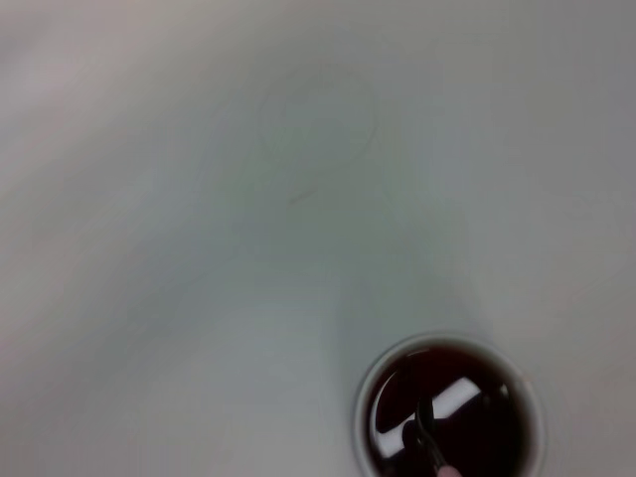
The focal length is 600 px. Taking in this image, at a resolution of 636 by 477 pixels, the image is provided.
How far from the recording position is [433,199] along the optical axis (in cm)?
37.5

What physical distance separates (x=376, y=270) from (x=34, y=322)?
0.219 meters

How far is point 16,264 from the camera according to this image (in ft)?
1.314

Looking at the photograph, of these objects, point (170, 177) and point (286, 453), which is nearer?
point (286, 453)

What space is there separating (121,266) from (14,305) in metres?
0.073

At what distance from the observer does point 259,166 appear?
1.307ft

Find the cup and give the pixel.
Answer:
(450, 412)

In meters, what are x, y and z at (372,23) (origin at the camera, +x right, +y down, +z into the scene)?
(0.033, -0.150, 0.419)

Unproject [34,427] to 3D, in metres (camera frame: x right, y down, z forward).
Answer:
(-0.174, 0.113, 0.365)

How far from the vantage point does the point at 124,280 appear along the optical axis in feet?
1.268

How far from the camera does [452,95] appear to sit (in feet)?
1.294

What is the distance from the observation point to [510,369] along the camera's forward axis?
13.19 inches

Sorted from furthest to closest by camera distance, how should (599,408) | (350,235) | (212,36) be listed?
(212,36) → (350,235) → (599,408)

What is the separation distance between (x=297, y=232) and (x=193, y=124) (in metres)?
0.110

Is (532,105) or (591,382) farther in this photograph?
(532,105)

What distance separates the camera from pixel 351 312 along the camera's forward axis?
0.361 metres

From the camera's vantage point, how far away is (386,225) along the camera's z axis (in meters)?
0.374

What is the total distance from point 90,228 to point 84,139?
67 mm
